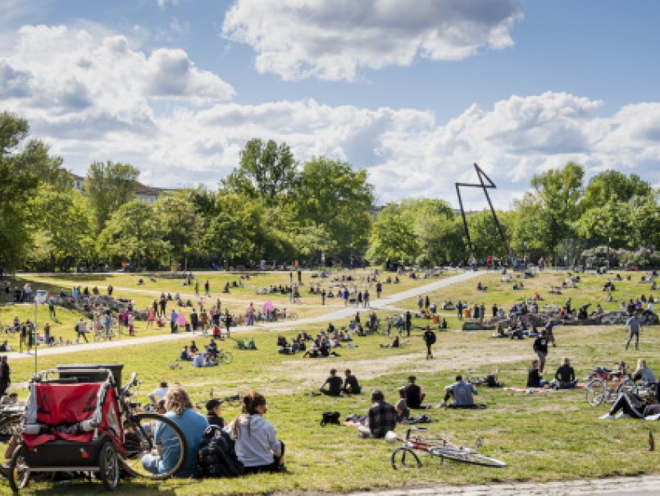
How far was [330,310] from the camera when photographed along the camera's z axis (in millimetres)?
58517

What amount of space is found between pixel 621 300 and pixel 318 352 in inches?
1155

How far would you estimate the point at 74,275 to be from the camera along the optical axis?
3043 inches

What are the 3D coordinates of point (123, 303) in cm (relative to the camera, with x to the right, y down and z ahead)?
(-1675, 449, 5716)

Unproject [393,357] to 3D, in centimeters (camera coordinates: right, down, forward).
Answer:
(291, 504, 3209)

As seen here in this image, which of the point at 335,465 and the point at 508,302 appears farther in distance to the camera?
the point at 508,302

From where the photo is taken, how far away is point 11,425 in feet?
31.8

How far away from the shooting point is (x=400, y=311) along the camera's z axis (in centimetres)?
5600

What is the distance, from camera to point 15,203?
6823 centimetres

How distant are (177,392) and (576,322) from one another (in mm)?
36702

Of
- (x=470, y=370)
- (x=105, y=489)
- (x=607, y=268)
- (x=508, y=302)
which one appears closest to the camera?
(x=105, y=489)

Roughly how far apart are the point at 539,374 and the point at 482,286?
46049 mm

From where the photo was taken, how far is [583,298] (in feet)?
187

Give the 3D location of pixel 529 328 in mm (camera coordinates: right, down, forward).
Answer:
(11578, 4646, 40312)

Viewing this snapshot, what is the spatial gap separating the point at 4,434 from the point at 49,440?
1633 mm

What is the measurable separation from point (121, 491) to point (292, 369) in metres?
20.3

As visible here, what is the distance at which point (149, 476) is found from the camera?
9.54 meters

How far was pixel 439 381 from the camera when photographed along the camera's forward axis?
23383 millimetres

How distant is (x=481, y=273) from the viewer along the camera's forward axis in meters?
75.5

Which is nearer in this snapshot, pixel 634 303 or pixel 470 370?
pixel 470 370

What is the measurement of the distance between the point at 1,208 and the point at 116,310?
1957 centimetres

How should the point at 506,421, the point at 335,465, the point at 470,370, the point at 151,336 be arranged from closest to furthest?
the point at 335,465 < the point at 506,421 < the point at 470,370 < the point at 151,336
